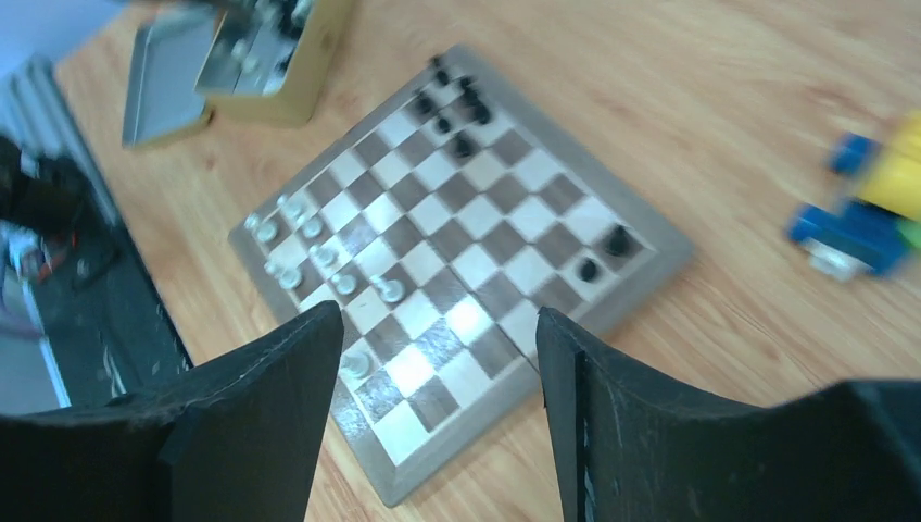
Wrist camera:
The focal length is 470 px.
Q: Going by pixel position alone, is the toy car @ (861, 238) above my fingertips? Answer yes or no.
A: Yes.
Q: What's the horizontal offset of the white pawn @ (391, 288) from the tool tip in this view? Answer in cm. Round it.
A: Left: 5 centimeters.
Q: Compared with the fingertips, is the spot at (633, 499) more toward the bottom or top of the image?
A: The spot at (633, 499) is nearer the bottom of the image than the fingertips.
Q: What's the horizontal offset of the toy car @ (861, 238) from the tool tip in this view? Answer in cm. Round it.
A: Right: 26 centimeters.
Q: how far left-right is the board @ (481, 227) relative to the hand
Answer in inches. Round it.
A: Right: 1 inch.
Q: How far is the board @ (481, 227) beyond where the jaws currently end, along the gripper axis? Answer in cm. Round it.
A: Approx. 18 centimeters.
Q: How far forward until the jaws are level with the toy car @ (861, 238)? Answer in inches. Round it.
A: Approx. 4 inches.
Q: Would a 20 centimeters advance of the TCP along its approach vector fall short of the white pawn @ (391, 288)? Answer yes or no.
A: No.
